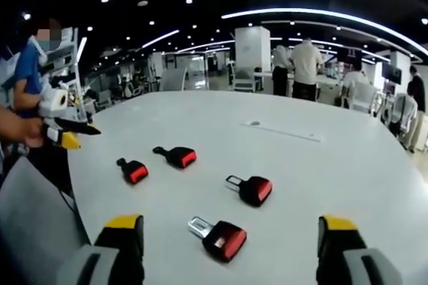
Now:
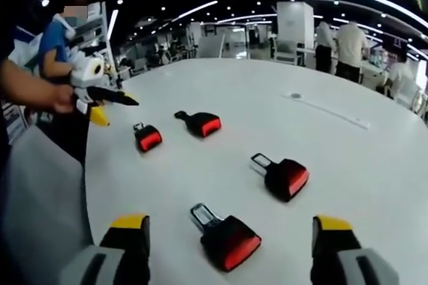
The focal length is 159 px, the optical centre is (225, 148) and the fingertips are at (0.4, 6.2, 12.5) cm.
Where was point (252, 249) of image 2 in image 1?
[242, 242]
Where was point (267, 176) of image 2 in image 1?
[240, 191]
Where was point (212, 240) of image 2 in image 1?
[211, 240]
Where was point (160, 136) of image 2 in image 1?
[146, 169]
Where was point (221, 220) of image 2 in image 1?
[214, 225]
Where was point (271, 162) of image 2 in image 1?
[241, 180]
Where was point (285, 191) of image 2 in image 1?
[256, 199]
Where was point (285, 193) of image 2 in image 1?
[256, 201]
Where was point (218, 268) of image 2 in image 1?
[219, 261]
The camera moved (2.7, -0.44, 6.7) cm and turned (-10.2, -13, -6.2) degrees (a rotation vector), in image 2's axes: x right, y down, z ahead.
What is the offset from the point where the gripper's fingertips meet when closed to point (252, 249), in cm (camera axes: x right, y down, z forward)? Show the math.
In image 1: (242, 242)
Lens distortion: noticeable, but triangulation still works here
Without the rotation = (242, 242) rotated by (10.2, 13, 6.2) degrees = (268, 213)
Shift in y = 213 − 249 = -36 px
Pixels from centre = 213 − 148 = 65 px
Depth = (focal length × move down − pixels from centre × move ahead) / shift = (159 × (-0.44) − 65 × 6.7) / (-36) = (-69.96 − 435.5) / (-36) = -505.46 / (-36) = 14.0 cm
Right of the camera ≈ 2.9 cm
Down from the camera ≈ 10.6 cm
From the fingertips = (right, down, depth) − fingertips = (2.9, 10.6, 14.0) − (0.4, 6.2, 12.5) = (2.5, 4.4, 1.5) cm
Would closing now pinch that exact spot? no
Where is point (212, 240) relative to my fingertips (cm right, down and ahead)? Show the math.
In image 1: (211, 240)
Lens distortion: noticeable, but triangulation still works here
Without the rotation = (211, 240) rotated by (10.2, 13, 6.2) degrees = (239, 205)
Shift in y = 205 − 240 = -35 px
Pixels from centre = 205 − 148 = 57 px
Depth = (focal length × move down − pixels from centre × move ahead) / shift = (159 × (-0.44) − 57 × 6.7) / (-35) = (-69.96 − 381.9) / (-35) = -451.86 / (-35) = 12.9 cm
Right of the camera ≈ -1.2 cm
Down from the camera ≈ 8.6 cm
From the fingertips = (right, down, depth) − fingertips = (-1.2, 8.6, 12.9) − (0.4, 6.2, 12.5) = (-1.6, 2.4, 0.4) cm
Would closing now pinch that exact spot? no
